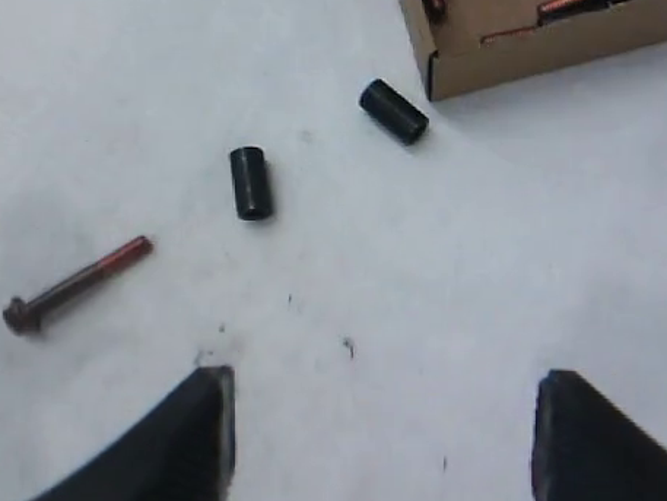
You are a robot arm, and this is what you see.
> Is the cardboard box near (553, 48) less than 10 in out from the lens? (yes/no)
no
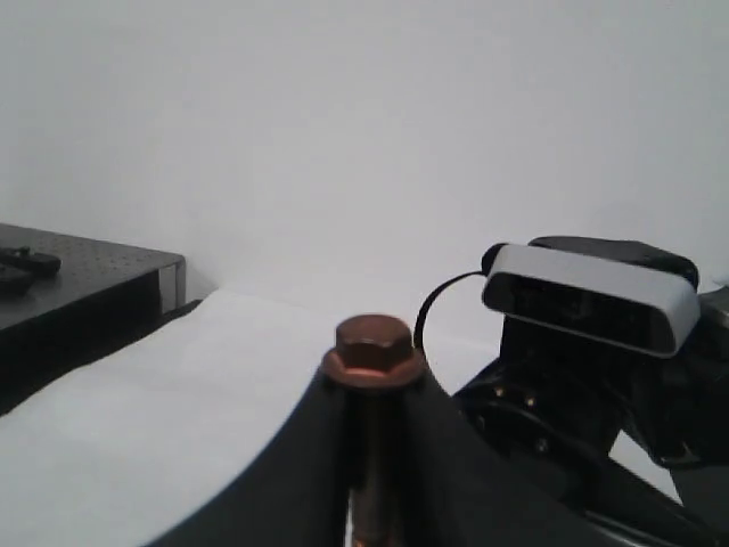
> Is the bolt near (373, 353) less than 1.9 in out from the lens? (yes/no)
no
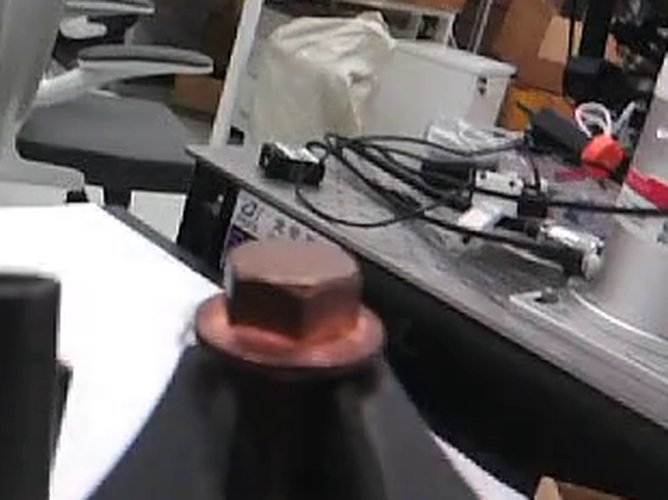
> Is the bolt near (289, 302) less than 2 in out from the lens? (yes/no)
no
